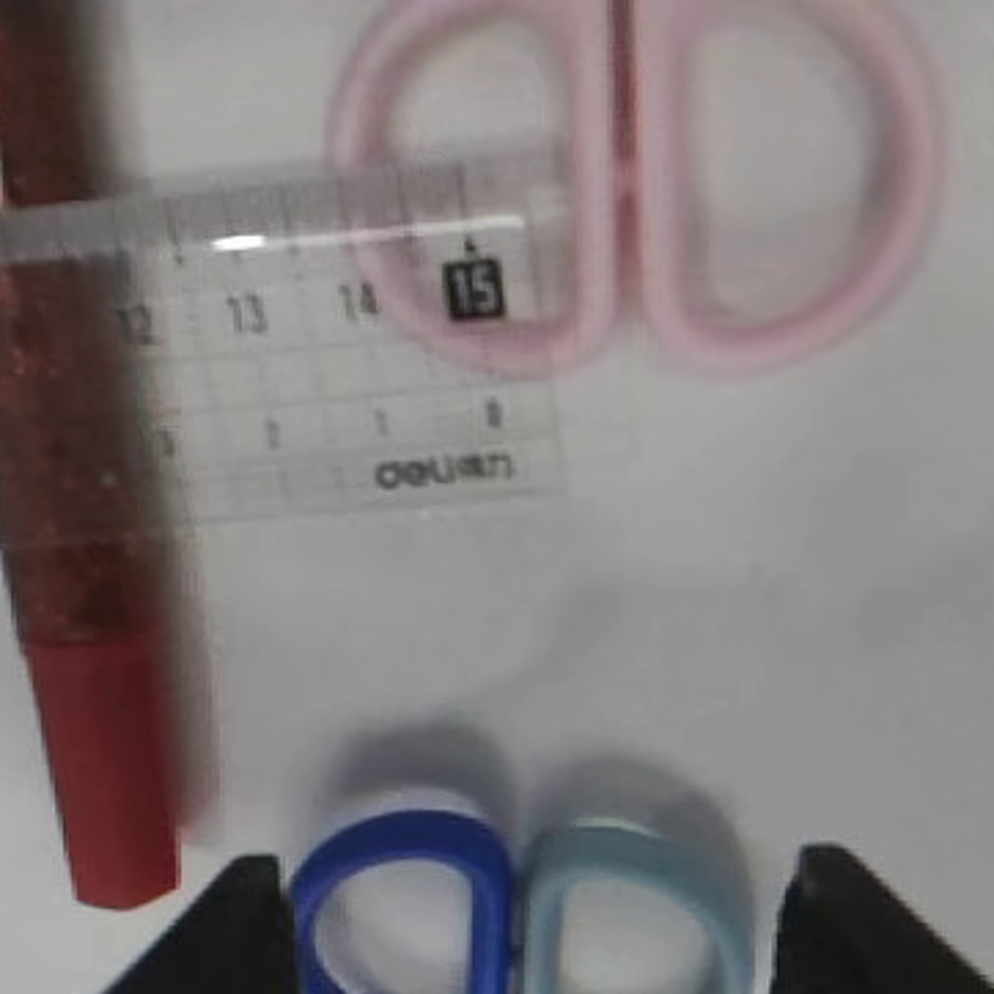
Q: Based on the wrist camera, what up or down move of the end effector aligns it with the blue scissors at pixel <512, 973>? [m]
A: 0.028 m down
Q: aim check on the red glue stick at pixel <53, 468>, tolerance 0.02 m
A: no
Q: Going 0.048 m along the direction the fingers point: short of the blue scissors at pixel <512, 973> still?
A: no
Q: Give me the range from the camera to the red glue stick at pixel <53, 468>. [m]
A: about 0.124 m
